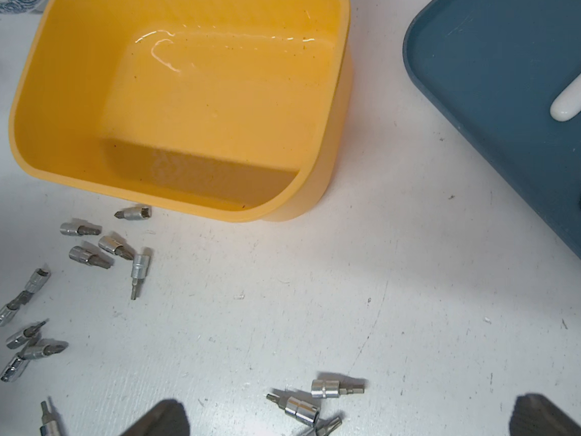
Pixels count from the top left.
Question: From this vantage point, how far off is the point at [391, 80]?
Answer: 9.7 inches, roughly.

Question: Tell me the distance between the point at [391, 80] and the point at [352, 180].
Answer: Somewhere around 3.0 inches.

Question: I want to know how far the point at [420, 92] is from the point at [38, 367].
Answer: My estimate is 14.3 inches.

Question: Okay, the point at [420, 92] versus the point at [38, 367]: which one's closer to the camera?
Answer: The point at [420, 92], I think.

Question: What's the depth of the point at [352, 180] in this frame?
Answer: I'd estimate 9.6 inches.

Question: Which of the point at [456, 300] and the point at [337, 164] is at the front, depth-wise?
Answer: The point at [456, 300], by the look of it.

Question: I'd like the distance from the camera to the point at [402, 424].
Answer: It's roughly 8.2 inches from the lens.

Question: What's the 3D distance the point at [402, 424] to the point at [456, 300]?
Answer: Best guess: 3.1 inches.

